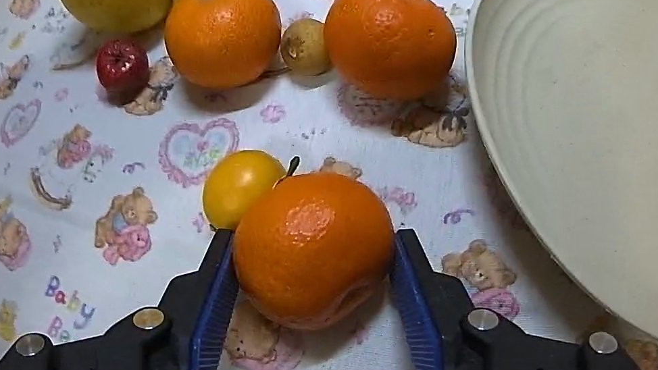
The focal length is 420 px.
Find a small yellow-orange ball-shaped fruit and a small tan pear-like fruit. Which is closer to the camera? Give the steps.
Small yellow-orange ball-shaped fruit: pixel (240, 186), depth ≈ 12.7 cm
Small tan pear-like fruit: pixel (304, 47), depth ≈ 16.2 cm
Comparison: 12.7 < 16.2
Closer to the camera: small yellow-orange ball-shaped fruit
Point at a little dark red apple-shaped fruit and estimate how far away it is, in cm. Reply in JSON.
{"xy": [121, 64], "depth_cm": 18.0}
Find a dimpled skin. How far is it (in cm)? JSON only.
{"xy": [313, 250], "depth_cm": 9.6}
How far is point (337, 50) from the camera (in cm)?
14.6
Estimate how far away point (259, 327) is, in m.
0.124
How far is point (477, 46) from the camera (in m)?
0.141
